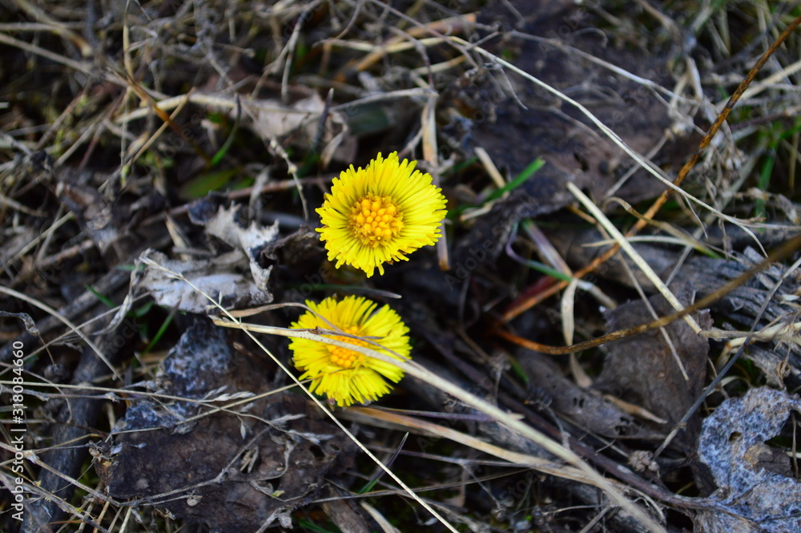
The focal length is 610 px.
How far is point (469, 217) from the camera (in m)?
0.142
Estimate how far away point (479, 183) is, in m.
0.151
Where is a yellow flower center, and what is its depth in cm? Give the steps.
Location: (376, 220)
Endpoints: (351, 209), (400, 231)
Apparent span = √((400 − 351)² + (231 − 209)²) = 54 px
Actual span ≈ 1.0 cm
Distance = focal length × actual span ÷ apparent span = 610 × 1.0 ÷ 54 = 11.3 cm
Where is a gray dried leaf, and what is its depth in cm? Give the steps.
Location: (201, 284)
Endpoints: (143, 276), (271, 296)
Apparent span = √((271 − 143)² + (296 − 276)²) = 130 px
Actual span ≈ 2.7 cm
Distance = focal length × actual span ÷ apparent span = 610 × 2.7 ÷ 130 = 12.7 cm
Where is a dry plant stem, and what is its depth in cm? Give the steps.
Location: (467, 440)
Endpoints: (347, 409), (592, 481)
Apparent span = √((592 − 347)² + (481 − 409)²) = 255 px
Actual span ≈ 5.1 cm
Distance = focal length × actual span ÷ apparent span = 610 × 5.1 ÷ 255 = 12.2 cm
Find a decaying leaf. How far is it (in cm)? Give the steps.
Location: (658, 362)
Endpoints: (642, 301), (686, 449)
Apparent span = √((686 − 642)² + (449 − 301)²) = 154 px
Actual span ≈ 3.2 cm
Distance = focal length × actual span ÷ apparent span = 610 × 3.2 ÷ 154 = 12.7 cm
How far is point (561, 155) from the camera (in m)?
0.146
